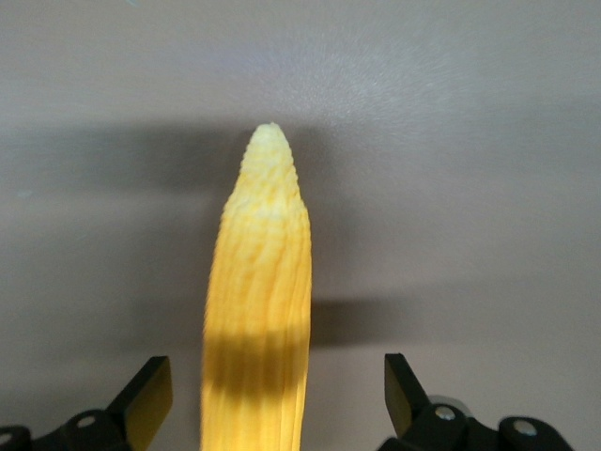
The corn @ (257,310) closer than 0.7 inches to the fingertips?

No.

